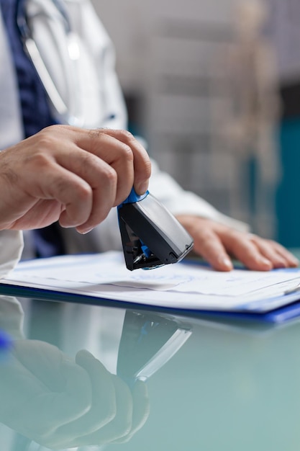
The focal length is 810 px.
lens-to-blue stamp handle at 134,197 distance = 765 mm
depth order the spot at 209,384 vs the spot at 50,148 - farther = the spot at 50,148
the blue stamp handle at 134,197 distance from the spot at 50,148 = 96 mm
depth at the spot at 147,210 = 767 mm
est. distance the spot at 112,306 to the spot at 147,210 = 96 mm
viewer distance to the spot at 112,306 = 750 mm
